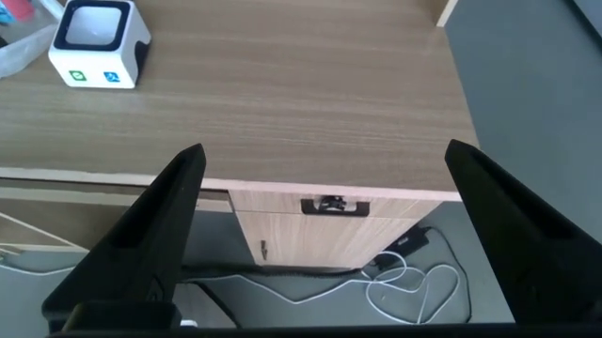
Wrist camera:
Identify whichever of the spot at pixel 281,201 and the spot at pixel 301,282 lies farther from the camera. The spot at pixel 301,282.
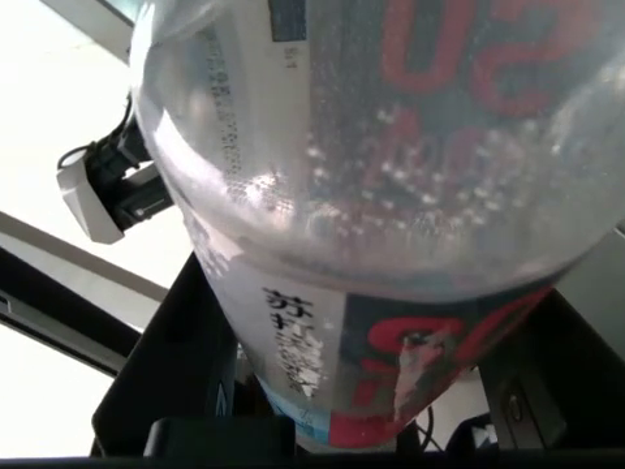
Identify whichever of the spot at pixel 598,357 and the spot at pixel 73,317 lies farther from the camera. The spot at pixel 73,317.
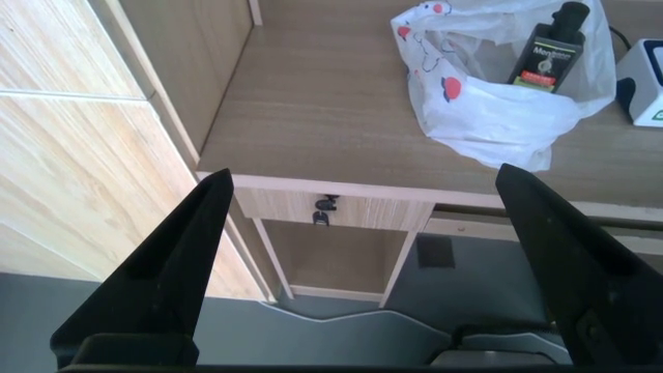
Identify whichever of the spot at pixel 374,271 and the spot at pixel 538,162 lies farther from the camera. The spot at pixel 374,271.
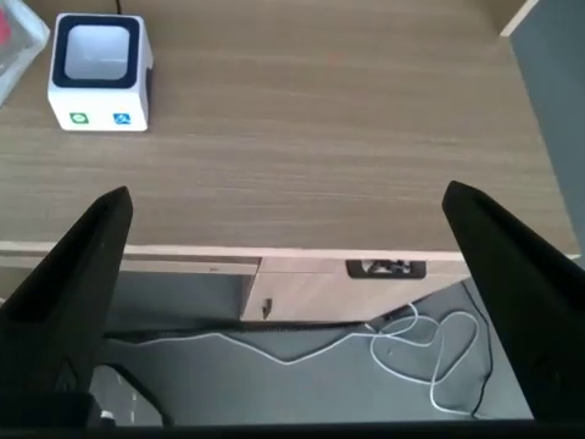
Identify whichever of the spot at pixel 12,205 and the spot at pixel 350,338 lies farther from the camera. The spot at pixel 350,338.
